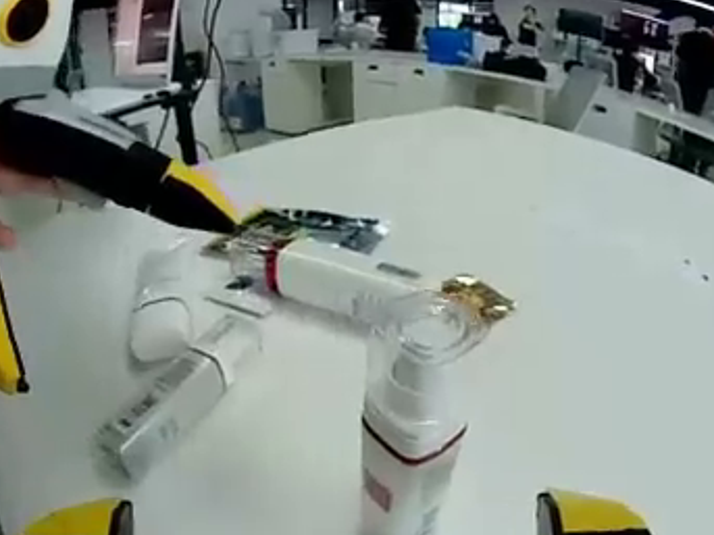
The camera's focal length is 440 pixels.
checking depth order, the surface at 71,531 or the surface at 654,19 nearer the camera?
The surface at 71,531.
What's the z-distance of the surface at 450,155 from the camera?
70.8 cm.
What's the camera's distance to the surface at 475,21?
521.2 cm.
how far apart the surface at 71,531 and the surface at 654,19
549.5 cm.
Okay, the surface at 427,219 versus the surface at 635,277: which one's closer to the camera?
The surface at 635,277.
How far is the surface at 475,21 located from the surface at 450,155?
572.0 cm.
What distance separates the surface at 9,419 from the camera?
21.9 cm.
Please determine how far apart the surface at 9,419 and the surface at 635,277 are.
54.8 cm.
